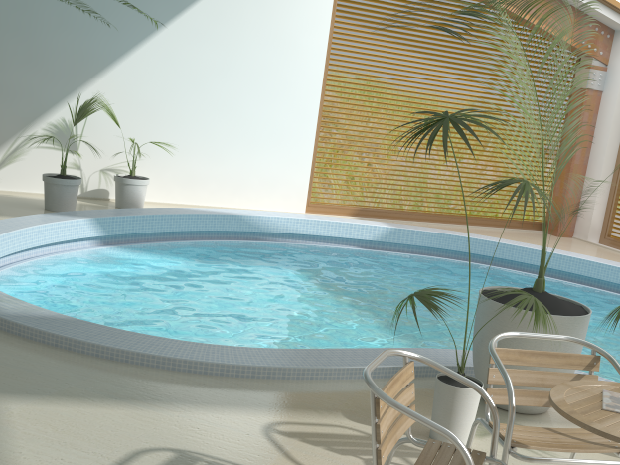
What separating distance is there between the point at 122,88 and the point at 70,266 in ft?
10.2

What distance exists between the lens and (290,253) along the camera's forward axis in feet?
34.1

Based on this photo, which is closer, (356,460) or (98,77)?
(356,460)

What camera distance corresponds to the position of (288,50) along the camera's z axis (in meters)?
11.3

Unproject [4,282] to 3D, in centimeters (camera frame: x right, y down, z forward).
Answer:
(-256, 42, 742)

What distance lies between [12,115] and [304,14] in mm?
3773

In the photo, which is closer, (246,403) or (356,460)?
(356,460)

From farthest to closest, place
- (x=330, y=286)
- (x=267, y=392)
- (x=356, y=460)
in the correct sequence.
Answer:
(x=330, y=286), (x=267, y=392), (x=356, y=460)

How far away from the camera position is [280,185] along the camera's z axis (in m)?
11.7

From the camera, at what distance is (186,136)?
36.2ft

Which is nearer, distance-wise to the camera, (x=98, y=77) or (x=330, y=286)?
(x=330, y=286)

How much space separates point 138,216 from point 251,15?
3.09 metres

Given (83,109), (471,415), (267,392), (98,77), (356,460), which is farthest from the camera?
(98,77)

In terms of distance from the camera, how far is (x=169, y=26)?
1071 centimetres

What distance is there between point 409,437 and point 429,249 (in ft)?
26.6

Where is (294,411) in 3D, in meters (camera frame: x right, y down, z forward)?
(-0.08, 0.96, 4.65)

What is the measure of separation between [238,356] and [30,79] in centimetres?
623

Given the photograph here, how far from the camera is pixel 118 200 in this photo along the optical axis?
34.0 ft

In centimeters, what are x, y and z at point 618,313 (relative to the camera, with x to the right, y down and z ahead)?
(163, 43, 460)

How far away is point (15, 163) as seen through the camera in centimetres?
1034

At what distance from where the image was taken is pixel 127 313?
7.00 meters

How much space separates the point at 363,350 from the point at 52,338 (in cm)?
193

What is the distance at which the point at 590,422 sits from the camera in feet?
9.60
